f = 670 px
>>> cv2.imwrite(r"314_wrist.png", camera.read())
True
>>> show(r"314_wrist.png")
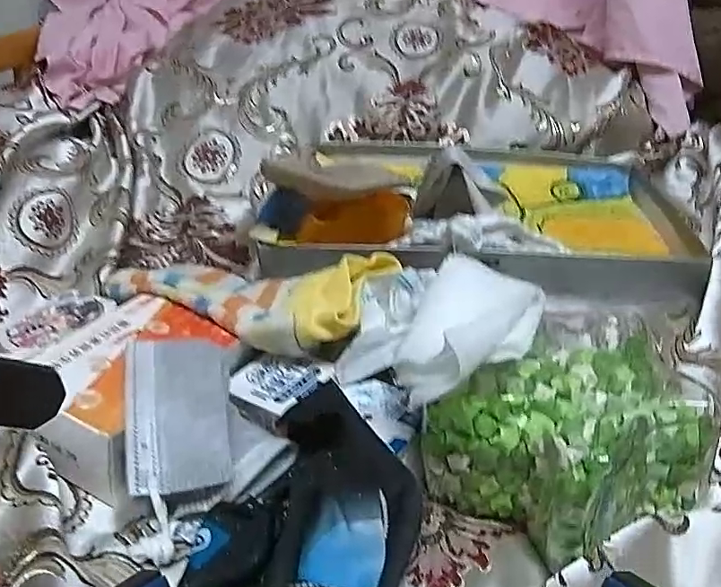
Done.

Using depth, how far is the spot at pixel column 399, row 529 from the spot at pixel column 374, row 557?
1.8 centimetres

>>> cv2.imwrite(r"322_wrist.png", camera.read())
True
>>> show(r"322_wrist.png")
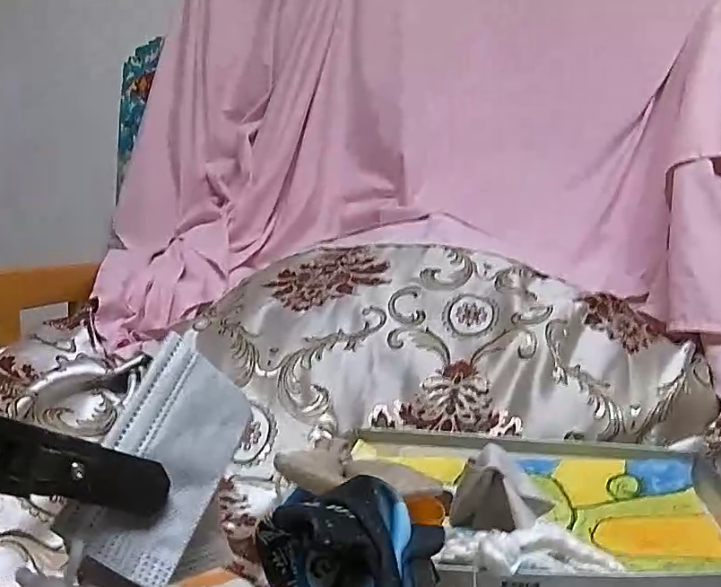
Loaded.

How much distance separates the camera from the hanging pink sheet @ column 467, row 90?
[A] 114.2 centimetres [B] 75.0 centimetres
[A]

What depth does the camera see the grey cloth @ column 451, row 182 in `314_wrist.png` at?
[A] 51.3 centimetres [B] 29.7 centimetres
[A]

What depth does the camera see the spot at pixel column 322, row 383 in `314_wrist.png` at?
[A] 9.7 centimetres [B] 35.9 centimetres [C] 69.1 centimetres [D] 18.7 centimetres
[B]

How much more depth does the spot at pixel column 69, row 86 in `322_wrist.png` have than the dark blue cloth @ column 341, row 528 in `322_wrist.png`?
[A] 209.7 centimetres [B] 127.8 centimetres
[B]

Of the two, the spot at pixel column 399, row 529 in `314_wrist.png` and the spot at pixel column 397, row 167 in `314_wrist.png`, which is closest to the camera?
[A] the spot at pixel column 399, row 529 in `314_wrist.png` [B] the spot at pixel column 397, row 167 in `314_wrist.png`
[A]

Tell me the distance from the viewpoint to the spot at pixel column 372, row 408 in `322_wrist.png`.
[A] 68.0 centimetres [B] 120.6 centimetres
[A]

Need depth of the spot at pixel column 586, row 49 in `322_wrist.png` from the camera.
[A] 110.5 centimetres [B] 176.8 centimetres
[A]

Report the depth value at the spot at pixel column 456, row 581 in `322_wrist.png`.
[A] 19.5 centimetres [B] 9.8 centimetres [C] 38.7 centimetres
[C]

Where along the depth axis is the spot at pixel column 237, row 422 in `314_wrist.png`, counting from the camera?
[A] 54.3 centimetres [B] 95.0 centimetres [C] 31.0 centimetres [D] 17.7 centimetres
[C]

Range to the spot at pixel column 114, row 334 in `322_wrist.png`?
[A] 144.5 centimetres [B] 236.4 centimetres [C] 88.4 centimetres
[C]

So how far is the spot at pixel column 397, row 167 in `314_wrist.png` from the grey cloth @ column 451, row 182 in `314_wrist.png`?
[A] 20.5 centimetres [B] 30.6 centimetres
[A]

